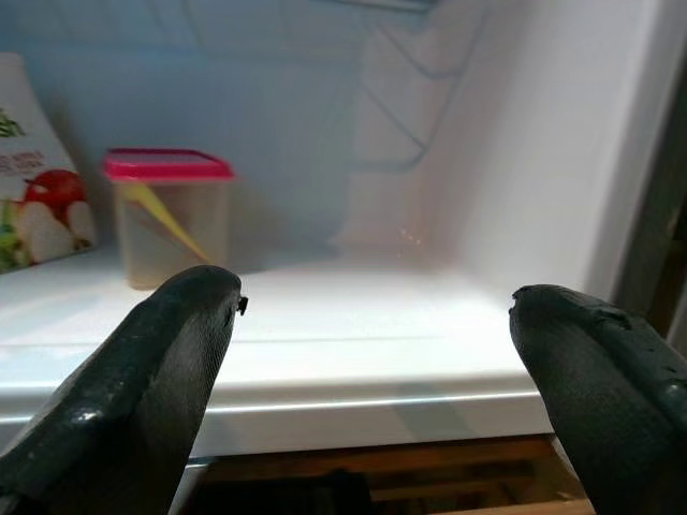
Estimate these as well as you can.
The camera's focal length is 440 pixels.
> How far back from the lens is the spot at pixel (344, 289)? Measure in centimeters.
Roughly 26.6 centimeters.
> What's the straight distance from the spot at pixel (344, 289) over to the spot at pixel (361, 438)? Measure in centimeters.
Roughly 10.0 centimeters.
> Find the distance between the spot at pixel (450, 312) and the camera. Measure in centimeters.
Roughly 24.2 centimeters.
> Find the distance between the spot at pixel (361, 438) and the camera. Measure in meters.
Roughly 0.184 meters.
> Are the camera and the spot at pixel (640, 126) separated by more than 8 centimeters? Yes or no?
Yes.
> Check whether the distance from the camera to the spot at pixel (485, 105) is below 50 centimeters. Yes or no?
Yes.
